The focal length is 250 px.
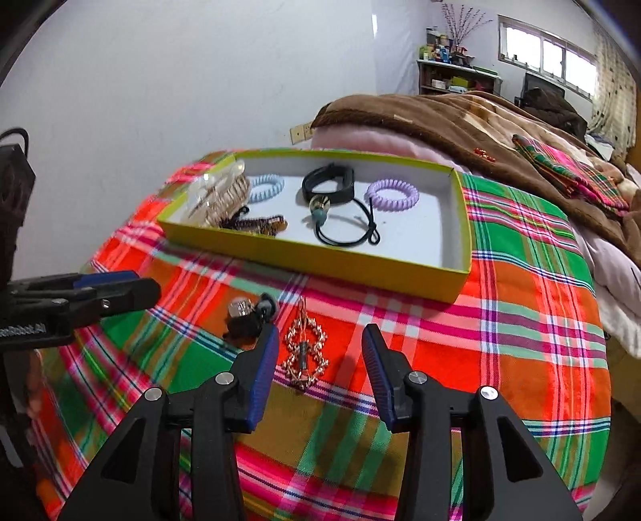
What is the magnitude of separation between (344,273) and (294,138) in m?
1.180

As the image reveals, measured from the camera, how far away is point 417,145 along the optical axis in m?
0.382

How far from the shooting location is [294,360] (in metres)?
0.137

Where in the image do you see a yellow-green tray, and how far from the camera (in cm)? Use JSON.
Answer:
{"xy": [320, 262], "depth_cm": 16.4}

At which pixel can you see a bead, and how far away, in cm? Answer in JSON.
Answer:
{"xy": [348, 224], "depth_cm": 21.1}

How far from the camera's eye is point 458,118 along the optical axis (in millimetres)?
454

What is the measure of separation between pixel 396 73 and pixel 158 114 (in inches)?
65.01

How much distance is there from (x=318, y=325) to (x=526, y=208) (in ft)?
0.914

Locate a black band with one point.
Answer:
(328, 184)

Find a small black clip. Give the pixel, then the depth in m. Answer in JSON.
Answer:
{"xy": [246, 320], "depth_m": 0.147}

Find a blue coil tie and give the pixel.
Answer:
(266, 186)

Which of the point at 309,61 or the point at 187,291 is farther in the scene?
the point at 309,61

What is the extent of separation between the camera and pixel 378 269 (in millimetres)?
149

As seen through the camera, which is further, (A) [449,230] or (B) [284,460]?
(A) [449,230]

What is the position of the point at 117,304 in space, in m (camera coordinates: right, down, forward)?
(-0.109, 0.019, 0.100)

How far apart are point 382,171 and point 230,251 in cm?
17.6

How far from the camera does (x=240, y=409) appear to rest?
6.7 centimetres

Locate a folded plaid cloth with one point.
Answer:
(569, 168)

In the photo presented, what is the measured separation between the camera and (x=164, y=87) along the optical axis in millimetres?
567

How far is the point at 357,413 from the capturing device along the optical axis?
0.114 m

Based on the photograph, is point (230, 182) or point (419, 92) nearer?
point (230, 182)

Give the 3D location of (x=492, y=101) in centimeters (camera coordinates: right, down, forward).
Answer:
(106.1, -102.2, 95.8)

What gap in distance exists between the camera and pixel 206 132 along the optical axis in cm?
80.1
